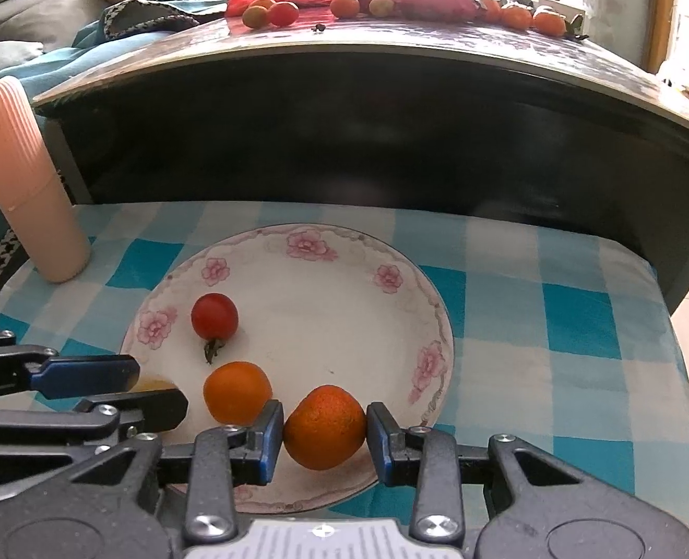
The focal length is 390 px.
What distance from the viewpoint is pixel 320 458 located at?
0.122 metres

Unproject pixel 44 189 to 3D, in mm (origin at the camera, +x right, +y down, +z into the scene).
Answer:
(-228, -78, 229)

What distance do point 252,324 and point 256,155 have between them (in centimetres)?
13.9

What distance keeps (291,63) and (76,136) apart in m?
0.237

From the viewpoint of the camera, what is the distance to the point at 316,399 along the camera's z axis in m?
0.132

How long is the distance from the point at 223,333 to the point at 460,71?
0.210 meters

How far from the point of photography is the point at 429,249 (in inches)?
10.77

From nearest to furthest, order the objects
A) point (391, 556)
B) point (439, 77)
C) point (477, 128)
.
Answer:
point (391, 556)
point (439, 77)
point (477, 128)

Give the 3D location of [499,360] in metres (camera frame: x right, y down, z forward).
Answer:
(0.091, 0.045, 0.211)

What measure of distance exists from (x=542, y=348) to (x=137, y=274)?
298 mm

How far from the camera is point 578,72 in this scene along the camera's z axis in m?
0.184

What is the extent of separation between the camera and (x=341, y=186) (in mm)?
296

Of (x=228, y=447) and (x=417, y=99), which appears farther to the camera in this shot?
(x=417, y=99)

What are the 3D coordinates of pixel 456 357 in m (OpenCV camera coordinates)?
(0.065, 0.044, 0.215)

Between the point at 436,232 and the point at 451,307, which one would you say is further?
the point at 436,232

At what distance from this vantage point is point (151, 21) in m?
0.506

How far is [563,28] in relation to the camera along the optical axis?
383 mm

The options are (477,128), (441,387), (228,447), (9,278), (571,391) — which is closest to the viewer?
(228,447)

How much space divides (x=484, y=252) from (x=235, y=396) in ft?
0.641

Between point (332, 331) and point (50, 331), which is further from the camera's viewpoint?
point (50, 331)

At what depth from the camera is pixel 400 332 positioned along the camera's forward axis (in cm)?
21.3

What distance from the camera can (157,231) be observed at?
1.046 ft

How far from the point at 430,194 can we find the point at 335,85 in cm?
10.7
